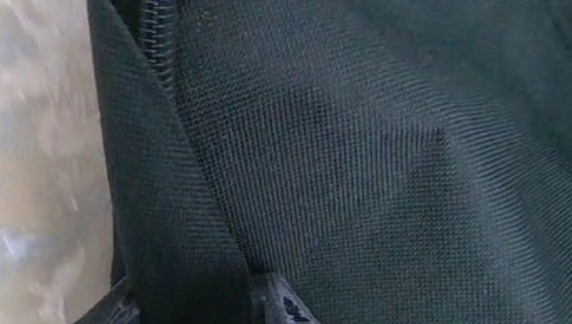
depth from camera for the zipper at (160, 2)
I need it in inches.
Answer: 4.9 inches
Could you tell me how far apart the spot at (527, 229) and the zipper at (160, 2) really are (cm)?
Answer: 13.0 centimetres
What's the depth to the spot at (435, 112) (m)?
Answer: 0.171 metres
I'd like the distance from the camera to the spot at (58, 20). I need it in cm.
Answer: 14.0 centimetres
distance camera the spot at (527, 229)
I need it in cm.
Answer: 18.7 centimetres
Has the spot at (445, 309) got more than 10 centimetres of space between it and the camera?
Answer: Yes
